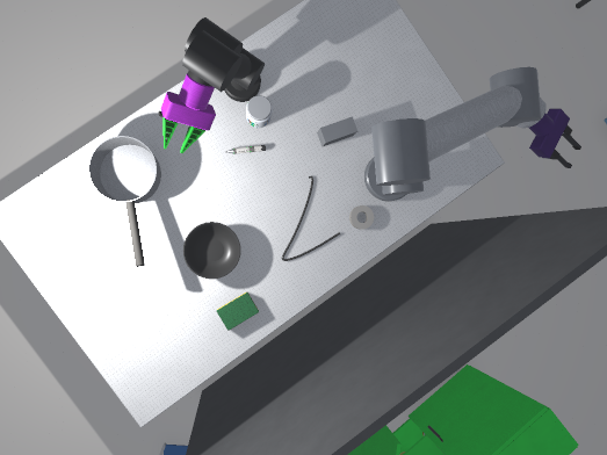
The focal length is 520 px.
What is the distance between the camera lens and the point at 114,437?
2.253 m

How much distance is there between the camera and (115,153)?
140.5cm

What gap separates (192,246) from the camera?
4.623 ft

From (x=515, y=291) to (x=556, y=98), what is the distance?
1752 millimetres

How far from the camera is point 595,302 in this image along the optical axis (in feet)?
8.354

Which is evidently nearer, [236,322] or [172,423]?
[236,322]

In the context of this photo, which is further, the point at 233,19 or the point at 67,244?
the point at 233,19

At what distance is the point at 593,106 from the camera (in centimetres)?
257.3

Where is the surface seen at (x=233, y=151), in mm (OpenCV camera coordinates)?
(-192, -210, 1432)

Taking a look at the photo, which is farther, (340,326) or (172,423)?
(172,423)

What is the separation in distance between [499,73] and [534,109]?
0.384ft

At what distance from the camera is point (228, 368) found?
2.322m

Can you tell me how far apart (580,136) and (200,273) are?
2.084 m

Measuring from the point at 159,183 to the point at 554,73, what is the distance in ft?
6.773

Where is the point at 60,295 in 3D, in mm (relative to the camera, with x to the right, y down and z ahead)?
(-653, 183, 1381)

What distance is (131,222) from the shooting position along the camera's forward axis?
4.291 feet

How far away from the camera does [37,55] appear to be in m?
2.261
